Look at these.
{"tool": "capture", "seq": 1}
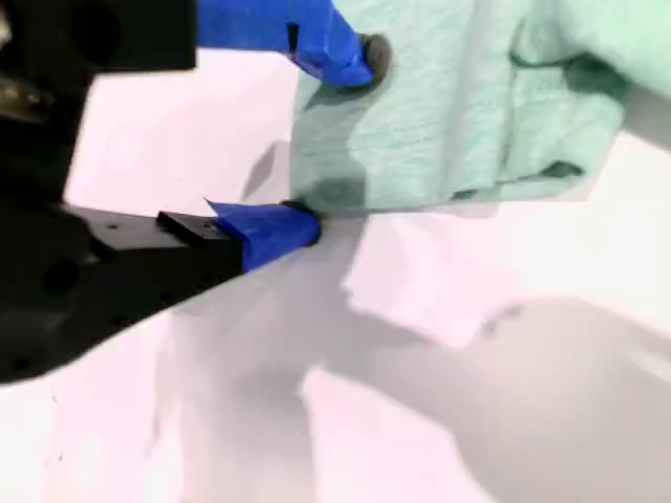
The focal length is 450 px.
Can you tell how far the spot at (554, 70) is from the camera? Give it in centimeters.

about 8.9 cm

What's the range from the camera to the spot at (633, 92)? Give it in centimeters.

about 8.2 cm

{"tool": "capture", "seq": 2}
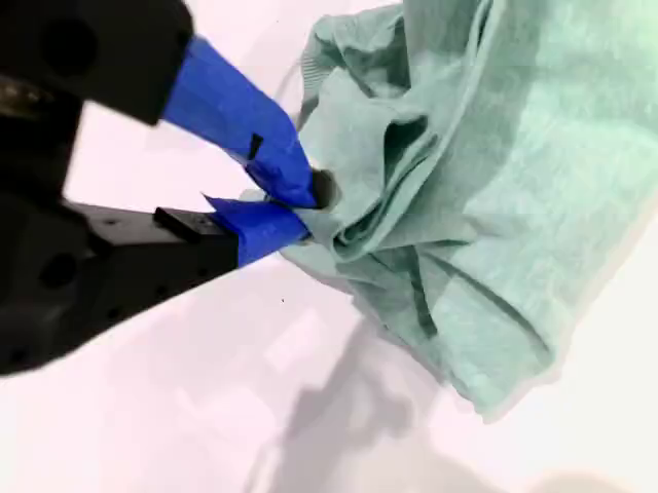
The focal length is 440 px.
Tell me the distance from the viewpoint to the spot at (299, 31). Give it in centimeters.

about 21.5 cm

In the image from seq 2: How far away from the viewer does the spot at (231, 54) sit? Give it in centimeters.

about 24.6 cm

